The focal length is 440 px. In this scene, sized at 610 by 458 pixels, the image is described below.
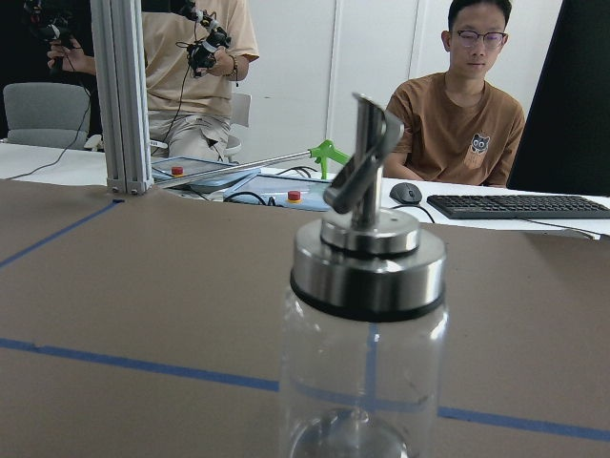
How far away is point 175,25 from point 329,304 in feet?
6.02

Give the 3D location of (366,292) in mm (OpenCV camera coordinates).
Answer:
(17, 19, 127)

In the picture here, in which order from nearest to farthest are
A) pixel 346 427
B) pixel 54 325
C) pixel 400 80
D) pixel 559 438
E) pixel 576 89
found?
pixel 346 427 → pixel 559 438 → pixel 54 325 → pixel 576 89 → pixel 400 80

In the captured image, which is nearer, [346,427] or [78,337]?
[346,427]

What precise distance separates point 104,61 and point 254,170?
606 millimetres

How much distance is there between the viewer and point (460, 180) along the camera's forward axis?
149.2 centimetres

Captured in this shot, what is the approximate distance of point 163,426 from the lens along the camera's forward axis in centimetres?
27.8

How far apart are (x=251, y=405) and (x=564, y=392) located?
23.2 cm

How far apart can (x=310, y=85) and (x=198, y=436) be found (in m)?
2.38

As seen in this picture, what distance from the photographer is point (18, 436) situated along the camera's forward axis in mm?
265

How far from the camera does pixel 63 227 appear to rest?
1.878 feet

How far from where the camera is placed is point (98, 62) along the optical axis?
634mm

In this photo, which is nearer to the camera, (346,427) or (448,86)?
(346,427)

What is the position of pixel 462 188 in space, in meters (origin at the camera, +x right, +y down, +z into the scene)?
(0.454, -0.113, 1.277)

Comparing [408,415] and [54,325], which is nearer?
[408,415]

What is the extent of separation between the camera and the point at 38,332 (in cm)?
36.2

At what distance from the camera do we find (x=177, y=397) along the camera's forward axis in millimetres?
303

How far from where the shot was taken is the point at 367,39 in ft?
7.73

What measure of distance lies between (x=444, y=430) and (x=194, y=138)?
150.5cm

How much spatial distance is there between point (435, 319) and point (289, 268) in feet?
1.20

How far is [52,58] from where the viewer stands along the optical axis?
1.54 meters

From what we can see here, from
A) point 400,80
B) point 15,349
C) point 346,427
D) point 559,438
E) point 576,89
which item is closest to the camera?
point 346,427

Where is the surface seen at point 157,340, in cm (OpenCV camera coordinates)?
(-12.2, 9.3, 36.2)
